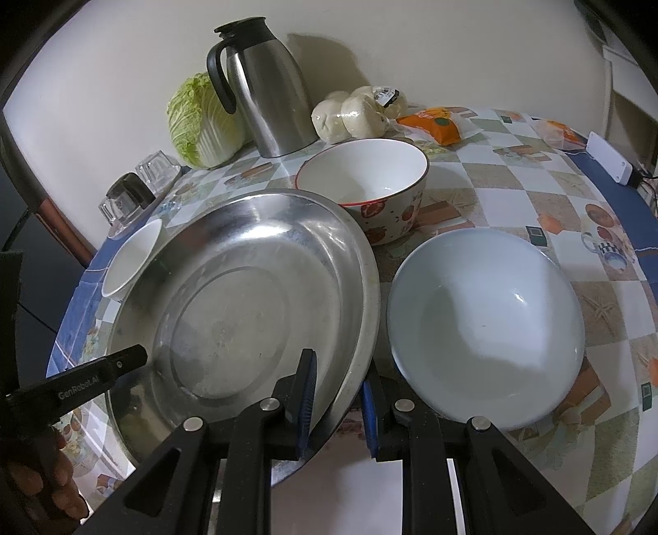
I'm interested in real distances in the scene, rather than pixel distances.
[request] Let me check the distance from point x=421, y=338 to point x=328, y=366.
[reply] ~5.5 cm
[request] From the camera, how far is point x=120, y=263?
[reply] Approximately 25.0 cm.
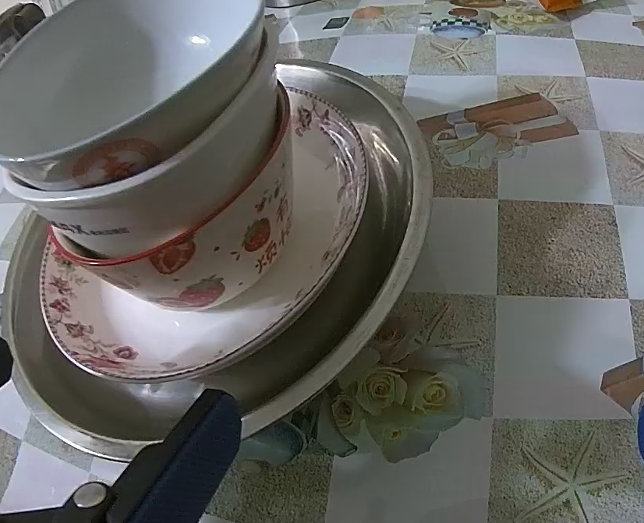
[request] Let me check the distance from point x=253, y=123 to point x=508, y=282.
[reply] ~14.2 cm
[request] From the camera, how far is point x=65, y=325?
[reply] Approximately 20.7 cm.
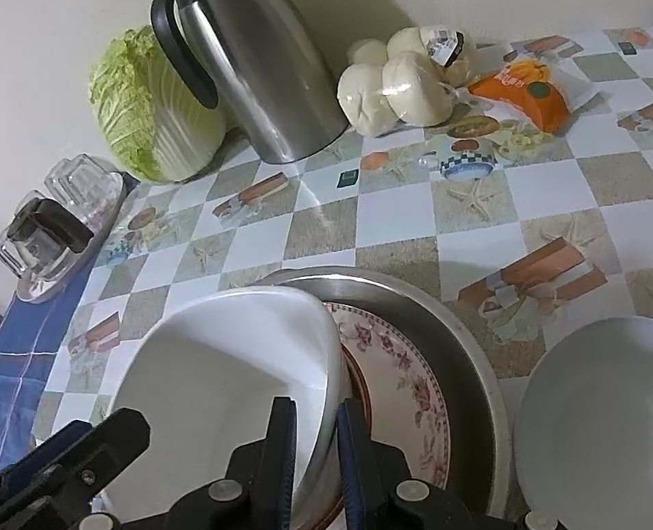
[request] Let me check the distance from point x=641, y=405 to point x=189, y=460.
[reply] ~24.6 cm
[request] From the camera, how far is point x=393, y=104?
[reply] Approximately 38.8 cm.
